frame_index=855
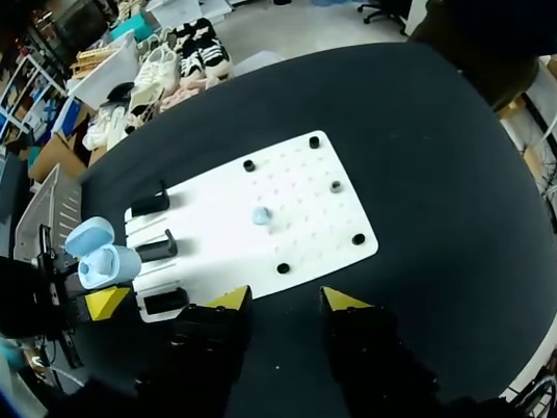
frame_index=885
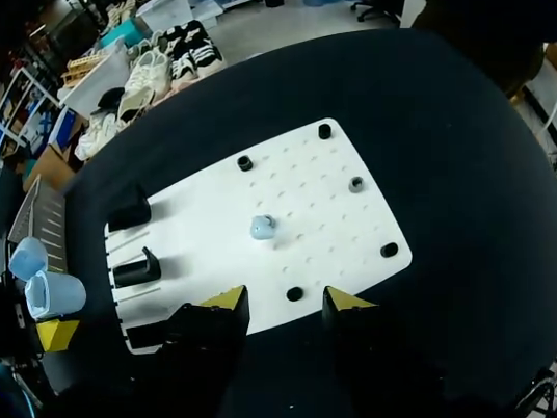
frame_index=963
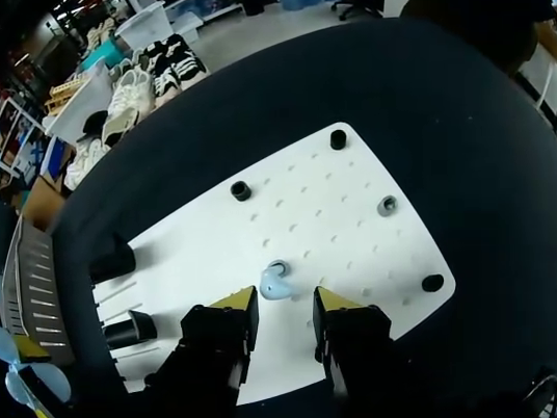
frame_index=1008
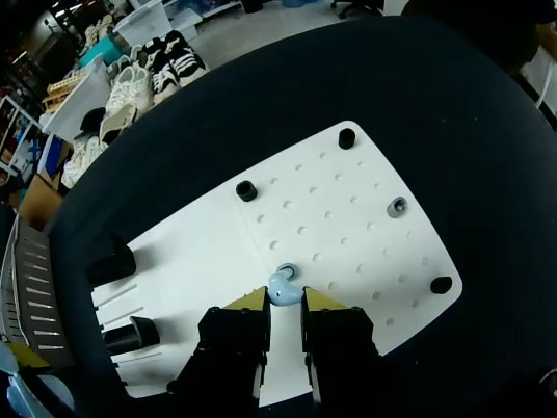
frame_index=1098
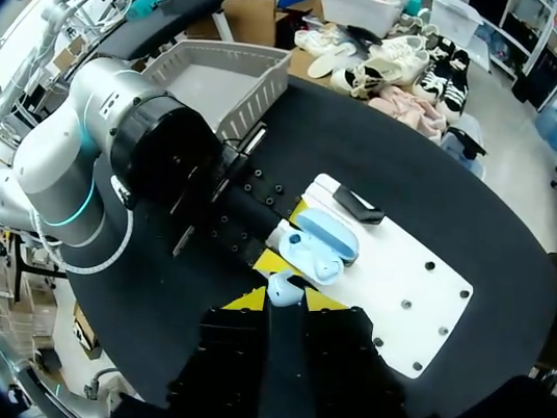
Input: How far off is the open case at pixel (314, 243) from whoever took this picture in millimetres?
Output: Depth: 149 mm.
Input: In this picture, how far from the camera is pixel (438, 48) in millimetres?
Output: Depth: 582 mm.
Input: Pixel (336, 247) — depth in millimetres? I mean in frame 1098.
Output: Approximately 145 mm.
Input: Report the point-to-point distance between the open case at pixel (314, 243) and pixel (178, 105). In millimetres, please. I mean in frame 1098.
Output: Approximately 127 mm.
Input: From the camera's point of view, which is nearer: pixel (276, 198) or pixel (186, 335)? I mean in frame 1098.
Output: Going with pixel (276, 198).
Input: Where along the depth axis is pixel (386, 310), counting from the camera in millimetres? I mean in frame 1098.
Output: 234 mm, roughly.
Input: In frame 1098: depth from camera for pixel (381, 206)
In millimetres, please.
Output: Around 282 mm.
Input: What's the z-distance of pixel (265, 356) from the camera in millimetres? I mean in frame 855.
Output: It's 199 mm away.
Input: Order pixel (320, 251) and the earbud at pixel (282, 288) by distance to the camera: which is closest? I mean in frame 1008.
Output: The earbud at pixel (282, 288), I think.
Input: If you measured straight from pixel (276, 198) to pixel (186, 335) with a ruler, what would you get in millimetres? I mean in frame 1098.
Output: About 264 mm, straight-line.
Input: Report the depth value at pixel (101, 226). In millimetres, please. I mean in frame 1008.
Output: Depth: 186 mm.
